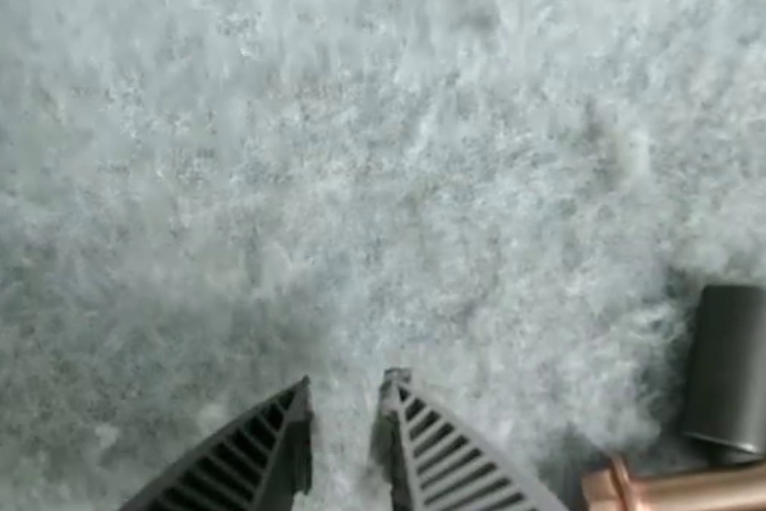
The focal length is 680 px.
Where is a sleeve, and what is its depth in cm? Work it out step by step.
Position in the image: (740, 368)
Endpoints: (724, 452), (749, 285)
Span in the image = √((749 - 724)² + (452 - 285)²) = 169 px
Physical span ≈ 3.4 cm
Depth = focal length × physical span / span in the image = 680 × 3.4 / 169 = 13.7 cm
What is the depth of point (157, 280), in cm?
15.8
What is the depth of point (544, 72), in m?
0.162
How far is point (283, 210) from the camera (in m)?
0.159
